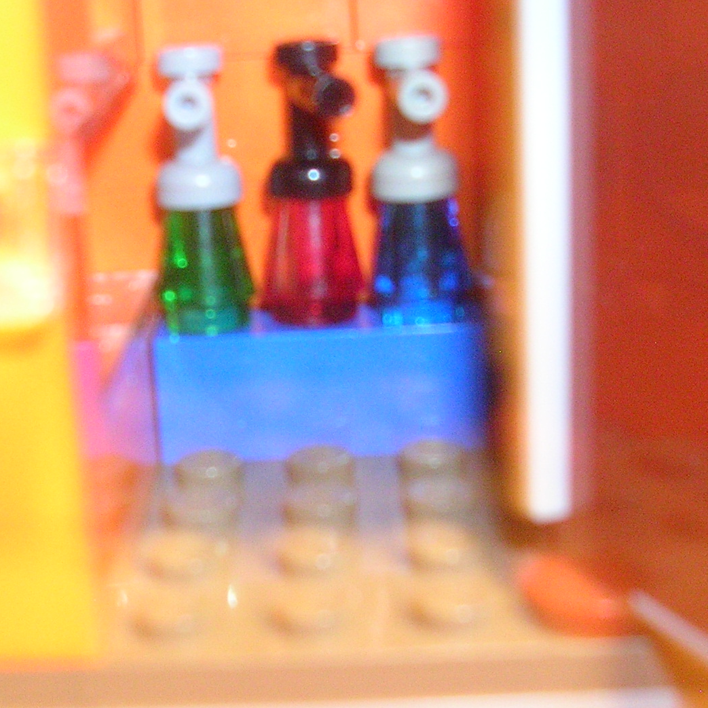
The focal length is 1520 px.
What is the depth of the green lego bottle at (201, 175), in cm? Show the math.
Opposite edges: (201, 45), (206, 335)
Real size ~ 2.2 cm
Size in pixels = sqrt((206 - 201)**2 + (335 - 45)**2) = 290 px
Distance from the camera = focal length * real size / size in pixels = 1520 * 2.2 / 290 = 11.5 cm
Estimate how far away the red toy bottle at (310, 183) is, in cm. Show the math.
Opposite edges: (323, 41), (310, 325)
Real size ~ 2.1 cm
Size in pixels = sqrt((323 - 310)**2 + (325 - 41)**2) = 284 px
Distance from the camera = focal length * real size / size in pixels = 1520 * 2.1 / 284 = 11.2 cm
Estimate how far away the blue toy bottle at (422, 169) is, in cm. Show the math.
Opposite edges: (388, 39), (428, 324)
Real size ~ 2.1 cm
Size in pixels = sqrt((428 - 388)**2 + (324 - 39)**2) = 288 px
Distance from the camera = focal length * real size / size in pixels = 1520 * 2.1 / 288 = 11.1 cm
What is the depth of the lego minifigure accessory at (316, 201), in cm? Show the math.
Opposite edges: (324, 40), (309, 326)
Real size ~ 2.1 cm
Size in pixels = sqrt((324 - 309)**2 + (326 - 40)**2) = 286 px
Distance from the camera = focal length * real size / size in pixels = 1520 * 2.1 / 286 = 11.2 cm
